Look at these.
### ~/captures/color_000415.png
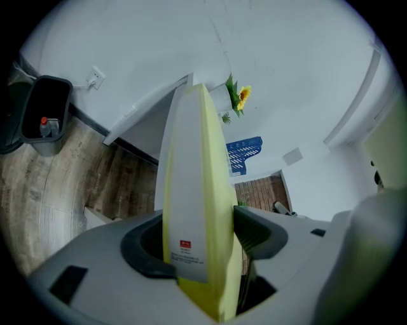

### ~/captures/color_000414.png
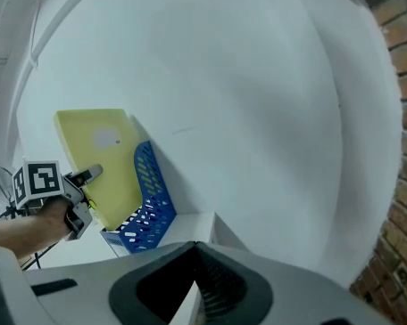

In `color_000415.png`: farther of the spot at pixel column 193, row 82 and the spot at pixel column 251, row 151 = The spot at pixel column 251, row 151.
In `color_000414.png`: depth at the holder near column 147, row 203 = 38.2 cm.
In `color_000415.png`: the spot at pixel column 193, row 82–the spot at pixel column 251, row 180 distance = 133.0 cm.
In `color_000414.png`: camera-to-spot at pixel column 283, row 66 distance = 31.5 cm.
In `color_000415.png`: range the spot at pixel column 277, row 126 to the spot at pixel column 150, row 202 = 127.1 cm.
